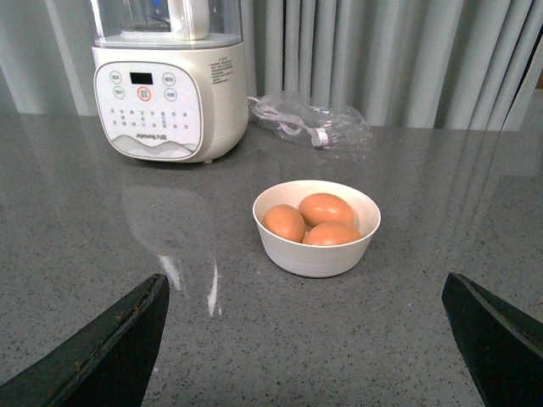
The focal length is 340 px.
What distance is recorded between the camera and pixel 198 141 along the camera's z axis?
458 millimetres

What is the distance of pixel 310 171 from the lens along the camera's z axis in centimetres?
50.2

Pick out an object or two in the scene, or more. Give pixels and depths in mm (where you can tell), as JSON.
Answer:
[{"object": "clear plastic bag", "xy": [310, 123]}, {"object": "egg", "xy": [326, 208], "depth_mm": 332}, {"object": "white bowl", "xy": [312, 261], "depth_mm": 282}]

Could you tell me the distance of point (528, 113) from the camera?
27.08 inches

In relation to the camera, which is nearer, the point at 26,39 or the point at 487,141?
the point at 487,141

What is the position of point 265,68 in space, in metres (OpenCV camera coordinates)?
(-0.014, -0.277, 0.669)

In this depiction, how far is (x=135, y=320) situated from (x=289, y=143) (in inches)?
21.55

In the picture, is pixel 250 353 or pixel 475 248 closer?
pixel 250 353

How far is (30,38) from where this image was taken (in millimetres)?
699

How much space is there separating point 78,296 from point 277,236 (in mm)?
174

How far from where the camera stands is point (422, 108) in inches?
26.98

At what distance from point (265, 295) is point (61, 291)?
0.17 m

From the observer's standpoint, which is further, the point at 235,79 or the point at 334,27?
the point at 334,27

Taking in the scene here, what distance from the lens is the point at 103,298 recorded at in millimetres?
280

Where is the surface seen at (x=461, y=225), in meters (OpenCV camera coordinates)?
(0.214, 0.020, 0.381)

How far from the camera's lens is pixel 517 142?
0.62m

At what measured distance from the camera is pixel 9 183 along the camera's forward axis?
0.46 metres

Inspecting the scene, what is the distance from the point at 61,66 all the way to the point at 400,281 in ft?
2.62
